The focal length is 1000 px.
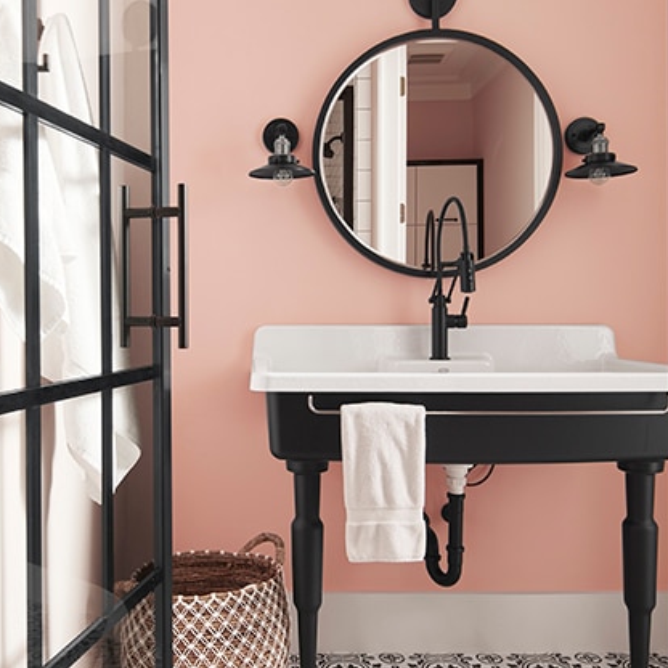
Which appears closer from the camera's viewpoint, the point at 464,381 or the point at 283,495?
the point at 464,381

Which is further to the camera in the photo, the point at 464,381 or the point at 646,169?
the point at 646,169

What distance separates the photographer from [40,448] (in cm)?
149

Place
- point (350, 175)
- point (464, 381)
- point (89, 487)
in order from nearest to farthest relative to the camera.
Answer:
1. point (89, 487)
2. point (464, 381)
3. point (350, 175)

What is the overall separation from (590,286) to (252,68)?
1214 millimetres

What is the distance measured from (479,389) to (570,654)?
114 cm

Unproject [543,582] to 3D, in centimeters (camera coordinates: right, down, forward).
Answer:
(63, 75, 313)

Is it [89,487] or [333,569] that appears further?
[333,569]

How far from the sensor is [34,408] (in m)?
1.46

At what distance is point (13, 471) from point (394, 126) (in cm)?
191

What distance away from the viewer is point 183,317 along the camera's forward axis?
1.94 metres

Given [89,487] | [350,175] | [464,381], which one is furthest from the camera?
[350,175]

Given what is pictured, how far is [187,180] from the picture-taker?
3.00 metres

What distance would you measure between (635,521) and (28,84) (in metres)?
1.83

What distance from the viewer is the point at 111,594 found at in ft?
5.82

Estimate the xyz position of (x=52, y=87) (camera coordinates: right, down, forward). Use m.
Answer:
(-0.44, -0.39, 1.54)

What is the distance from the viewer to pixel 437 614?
10.1 feet

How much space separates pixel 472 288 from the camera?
279 centimetres

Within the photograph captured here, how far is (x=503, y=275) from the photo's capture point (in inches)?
121

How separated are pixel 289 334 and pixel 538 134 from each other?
957 mm

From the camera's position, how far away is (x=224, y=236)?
3.01 meters

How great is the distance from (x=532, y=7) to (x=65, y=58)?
6.05 ft

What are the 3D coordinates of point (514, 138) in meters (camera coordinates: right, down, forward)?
(0.54, -0.58, 3.01)
